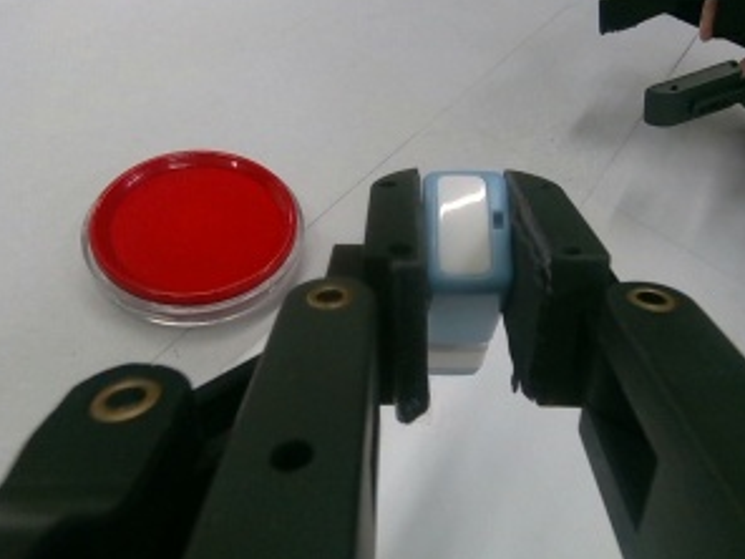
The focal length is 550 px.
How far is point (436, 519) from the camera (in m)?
0.177
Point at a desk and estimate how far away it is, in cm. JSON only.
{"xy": [41, 81], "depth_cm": 25.7}
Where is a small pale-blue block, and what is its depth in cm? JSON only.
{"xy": [466, 263], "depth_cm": 10.1}
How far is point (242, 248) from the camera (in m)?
0.208
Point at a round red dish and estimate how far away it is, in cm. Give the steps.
Pixel: (192, 235)
Edges: (86, 229), (295, 229)
Size in pixels = 295 - 86 = 209 px
Physical size ≈ 7.4 cm
Depth = focal length × physical size / size in pixels = 550 × 7.4 / 209 = 19.5 cm
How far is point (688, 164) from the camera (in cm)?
32.0
